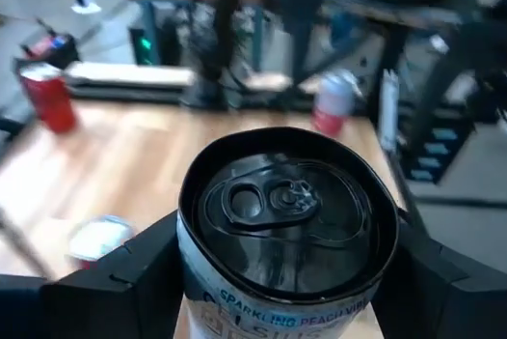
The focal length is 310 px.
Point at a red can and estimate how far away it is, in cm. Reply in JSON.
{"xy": [41, 76], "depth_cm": 56.1}
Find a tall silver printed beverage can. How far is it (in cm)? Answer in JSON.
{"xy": [279, 285], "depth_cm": 7.0}
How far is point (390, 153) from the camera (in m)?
0.624
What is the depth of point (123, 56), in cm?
292.5
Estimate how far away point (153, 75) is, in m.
0.817
